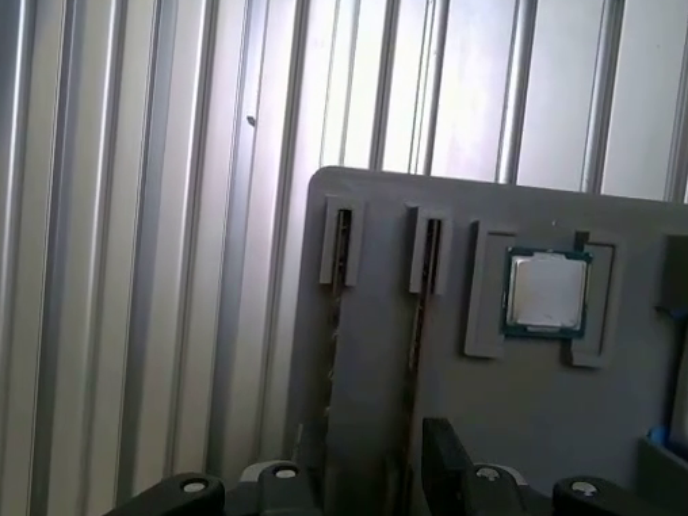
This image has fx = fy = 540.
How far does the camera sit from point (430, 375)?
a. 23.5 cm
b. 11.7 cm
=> a. 23.5 cm
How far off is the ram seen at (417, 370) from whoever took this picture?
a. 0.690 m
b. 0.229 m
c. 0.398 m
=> b. 0.229 m
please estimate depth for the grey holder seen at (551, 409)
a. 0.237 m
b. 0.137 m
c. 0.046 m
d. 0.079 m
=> a. 0.237 m
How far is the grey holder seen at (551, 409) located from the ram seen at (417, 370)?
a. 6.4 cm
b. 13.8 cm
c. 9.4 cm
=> a. 6.4 cm
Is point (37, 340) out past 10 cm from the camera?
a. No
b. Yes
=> b. Yes
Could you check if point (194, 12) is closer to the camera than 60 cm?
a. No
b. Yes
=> b. Yes
